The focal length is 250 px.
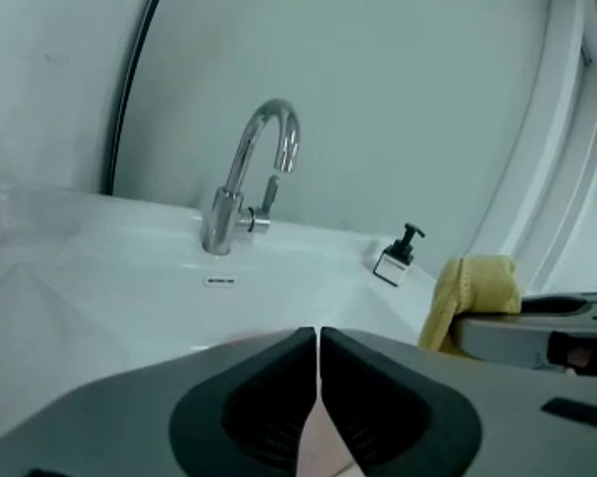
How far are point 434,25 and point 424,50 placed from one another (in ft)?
0.332

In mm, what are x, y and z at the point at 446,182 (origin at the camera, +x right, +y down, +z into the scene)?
(602, -217, 913)

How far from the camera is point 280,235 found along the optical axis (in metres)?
0.525

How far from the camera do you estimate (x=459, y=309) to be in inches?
5.82

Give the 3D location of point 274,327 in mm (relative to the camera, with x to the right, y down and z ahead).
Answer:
(-46, 169, 473)

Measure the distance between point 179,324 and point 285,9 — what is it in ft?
2.226

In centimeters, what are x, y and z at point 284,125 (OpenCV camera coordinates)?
(-1.7, -12.4, 26.1)

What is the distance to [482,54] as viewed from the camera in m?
0.676

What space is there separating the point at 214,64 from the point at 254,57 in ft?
0.299

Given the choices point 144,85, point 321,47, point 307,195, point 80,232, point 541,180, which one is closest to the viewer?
point 80,232

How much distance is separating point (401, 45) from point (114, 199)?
805 millimetres

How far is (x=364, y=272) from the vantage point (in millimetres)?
580

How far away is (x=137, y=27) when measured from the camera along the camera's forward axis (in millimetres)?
371

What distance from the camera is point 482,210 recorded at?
1144 millimetres

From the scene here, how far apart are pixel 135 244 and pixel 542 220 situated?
2.480 metres

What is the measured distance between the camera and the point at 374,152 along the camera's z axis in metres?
0.714

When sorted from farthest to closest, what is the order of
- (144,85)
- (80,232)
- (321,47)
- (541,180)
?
(541,180) > (321,47) > (144,85) > (80,232)

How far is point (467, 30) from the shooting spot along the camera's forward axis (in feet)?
1.984

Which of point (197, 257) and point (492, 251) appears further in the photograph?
point (492, 251)

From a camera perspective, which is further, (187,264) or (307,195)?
(307,195)

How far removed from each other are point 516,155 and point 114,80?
1.673 m

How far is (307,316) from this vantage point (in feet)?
1.654

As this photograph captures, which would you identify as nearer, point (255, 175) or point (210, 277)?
point (210, 277)
